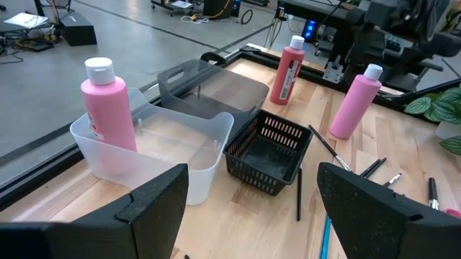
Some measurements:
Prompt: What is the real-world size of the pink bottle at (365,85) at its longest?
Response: 16.5 centimetres

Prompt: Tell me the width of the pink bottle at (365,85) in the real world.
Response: 4.8 centimetres

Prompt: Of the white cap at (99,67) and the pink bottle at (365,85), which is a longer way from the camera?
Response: the pink bottle

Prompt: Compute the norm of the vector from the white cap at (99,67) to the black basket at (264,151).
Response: 30.1 centimetres

